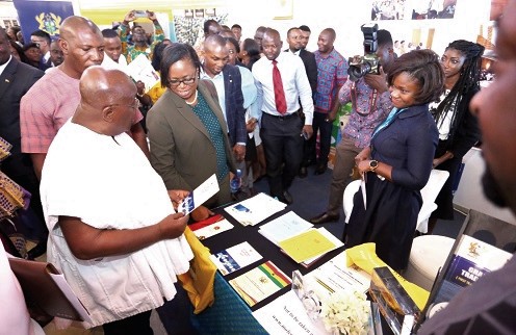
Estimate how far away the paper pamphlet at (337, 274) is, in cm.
129.7
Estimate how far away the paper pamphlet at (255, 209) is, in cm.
177.6
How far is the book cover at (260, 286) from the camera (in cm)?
128.6
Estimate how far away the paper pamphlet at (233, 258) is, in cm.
142.7
